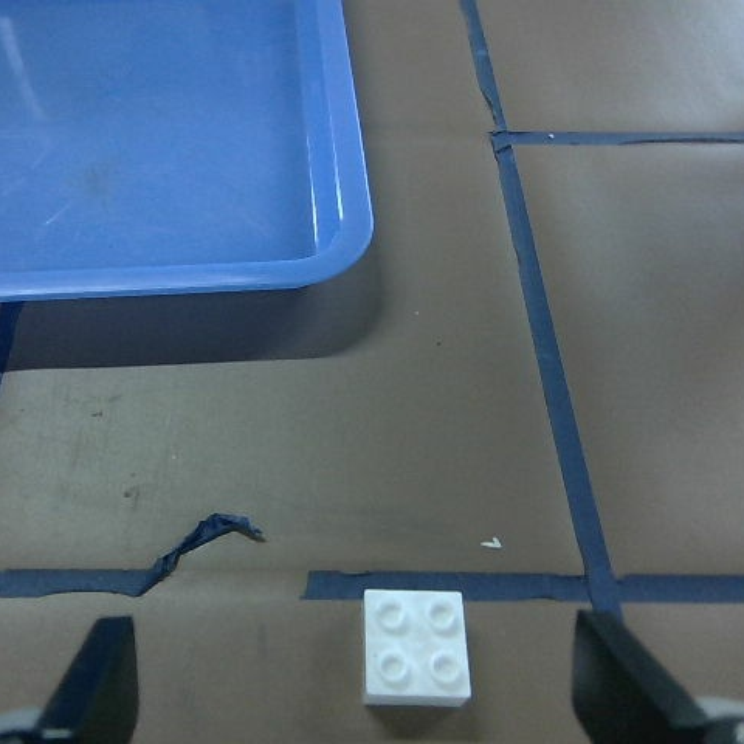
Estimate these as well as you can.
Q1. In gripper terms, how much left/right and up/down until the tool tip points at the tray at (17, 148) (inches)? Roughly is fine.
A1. left: 6, up: 6

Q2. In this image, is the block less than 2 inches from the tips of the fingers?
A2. no

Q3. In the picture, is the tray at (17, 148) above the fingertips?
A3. yes

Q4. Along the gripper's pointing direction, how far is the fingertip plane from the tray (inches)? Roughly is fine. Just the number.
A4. 10

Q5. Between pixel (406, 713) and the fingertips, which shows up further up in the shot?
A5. the fingertips

